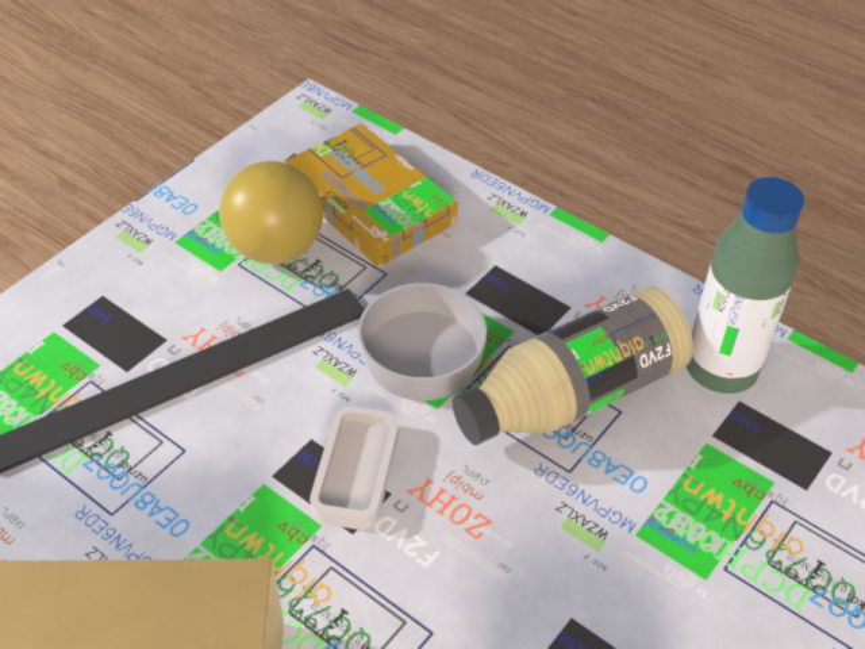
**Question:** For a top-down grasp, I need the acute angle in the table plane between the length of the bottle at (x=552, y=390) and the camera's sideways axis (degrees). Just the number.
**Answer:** 30

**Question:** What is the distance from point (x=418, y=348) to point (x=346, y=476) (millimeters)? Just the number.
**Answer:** 103

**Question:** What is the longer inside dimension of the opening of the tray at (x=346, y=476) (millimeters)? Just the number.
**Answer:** 64

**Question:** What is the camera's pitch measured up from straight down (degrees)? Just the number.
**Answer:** 41

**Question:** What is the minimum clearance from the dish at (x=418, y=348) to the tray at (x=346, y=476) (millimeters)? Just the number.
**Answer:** 18

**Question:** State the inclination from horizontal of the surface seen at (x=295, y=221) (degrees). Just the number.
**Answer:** 64

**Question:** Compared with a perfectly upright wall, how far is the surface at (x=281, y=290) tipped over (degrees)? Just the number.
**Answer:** 90

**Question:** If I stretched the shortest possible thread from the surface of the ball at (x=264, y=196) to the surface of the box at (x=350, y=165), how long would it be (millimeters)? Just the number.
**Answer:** 11

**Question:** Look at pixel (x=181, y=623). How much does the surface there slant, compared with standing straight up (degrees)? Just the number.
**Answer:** 90

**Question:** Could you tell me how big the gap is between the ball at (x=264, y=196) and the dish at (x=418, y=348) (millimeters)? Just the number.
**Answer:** 64

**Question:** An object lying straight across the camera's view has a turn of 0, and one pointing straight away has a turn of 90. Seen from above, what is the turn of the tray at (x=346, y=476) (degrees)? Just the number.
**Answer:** 80

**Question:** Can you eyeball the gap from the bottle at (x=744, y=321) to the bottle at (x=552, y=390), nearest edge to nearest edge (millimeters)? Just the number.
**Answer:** 8

